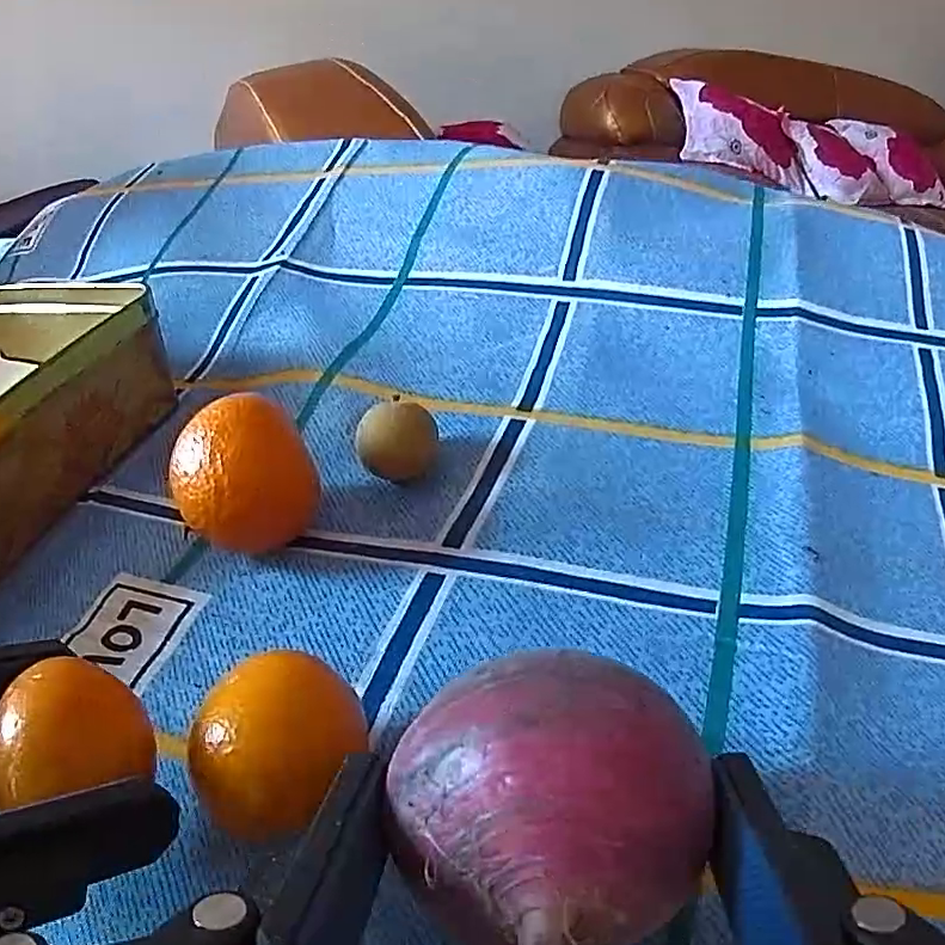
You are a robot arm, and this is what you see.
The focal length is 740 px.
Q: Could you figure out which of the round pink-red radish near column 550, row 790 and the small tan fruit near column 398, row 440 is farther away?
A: the small tan fruit
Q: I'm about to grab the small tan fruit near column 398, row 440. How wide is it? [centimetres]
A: 2.6 centimetres
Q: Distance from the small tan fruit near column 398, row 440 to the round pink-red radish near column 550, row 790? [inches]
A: 6.0 inches
